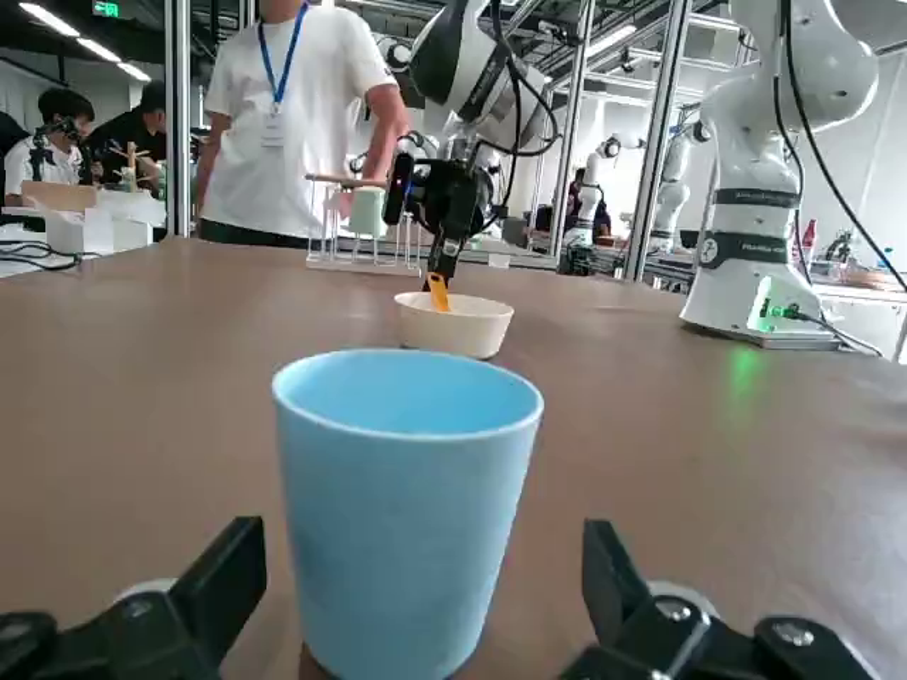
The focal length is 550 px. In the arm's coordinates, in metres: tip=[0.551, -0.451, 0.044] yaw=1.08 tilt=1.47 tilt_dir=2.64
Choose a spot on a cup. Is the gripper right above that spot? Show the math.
Cup: at (404, 512)
Spot straight below the gripper: (414, 667)
Gap right in the image ~ -0.005 m
Gap up in the image ~ -0.022 m (measured parallel to the ground, though from here the point appears above the landing spot)
Image right, in the arm's axes = (cos(yaw), sin(yaw)) = (cos(1.08), sin(1.08)) = (0.471, 0.882)
Image up, in the arm's axes = (-sin(yaw), cos(yaw)) = (-0.882, 0.471)
Move = gap right * image right + gap up * image up = -0.005 * (0.471, 0.882) + (-0.022) * (-0.882, 0.471) = (0.017, -0.015) m
New position = tip + move = (0.551, -0.451) + (0.017, -0.015) = (0.568, -0.466) m
Length of the move = sqrt(0.017**2 + (-0.015)**2) = 0.023 m
Lined up (within 0.02 m)? 0.023 >= 0.02, so no
